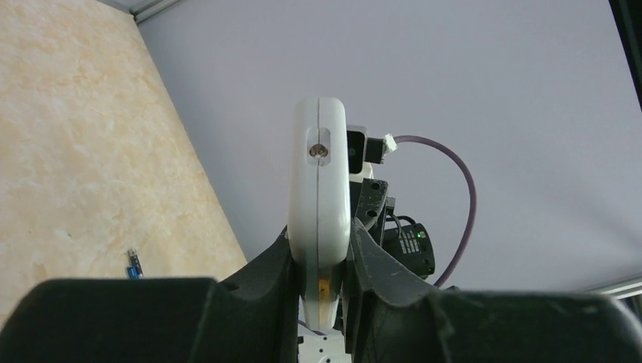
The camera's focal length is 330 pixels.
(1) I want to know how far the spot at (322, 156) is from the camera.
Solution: About 4.0 inches.
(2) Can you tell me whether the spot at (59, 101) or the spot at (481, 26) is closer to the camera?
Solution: The spot at (59, 101).
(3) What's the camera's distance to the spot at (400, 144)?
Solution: About 29.8 inches.
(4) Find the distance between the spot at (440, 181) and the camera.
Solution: About 30.0 inches.
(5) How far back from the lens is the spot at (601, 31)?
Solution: About 25.8 inches.
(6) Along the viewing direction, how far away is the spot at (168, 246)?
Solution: About 22.5 inches.
